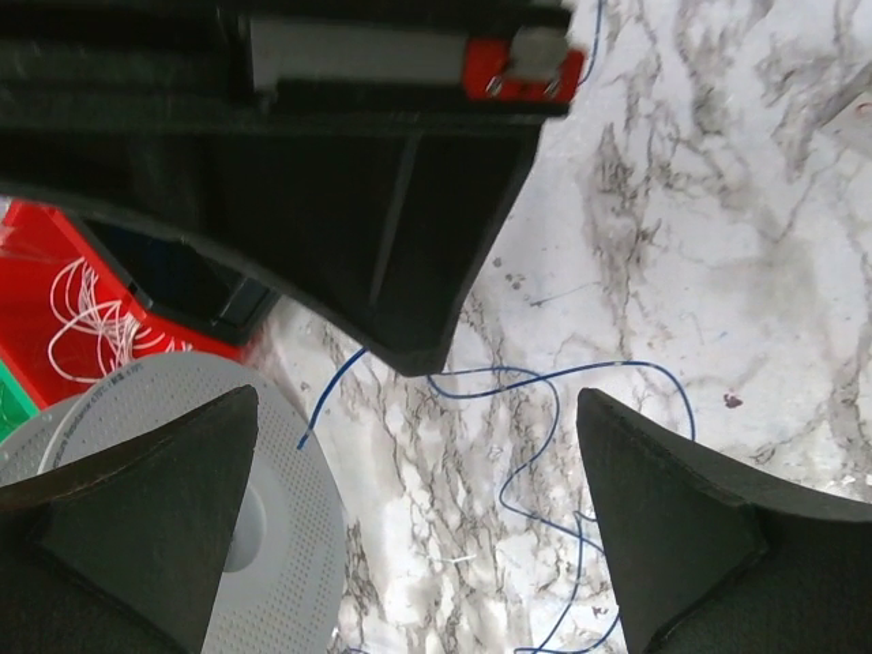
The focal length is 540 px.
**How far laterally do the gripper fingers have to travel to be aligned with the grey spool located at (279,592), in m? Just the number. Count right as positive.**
-0.085

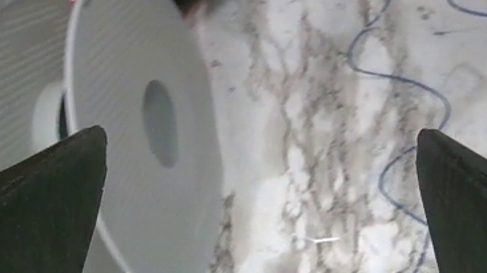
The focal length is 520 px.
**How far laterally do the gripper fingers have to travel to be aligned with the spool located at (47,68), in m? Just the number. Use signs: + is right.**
-0.137

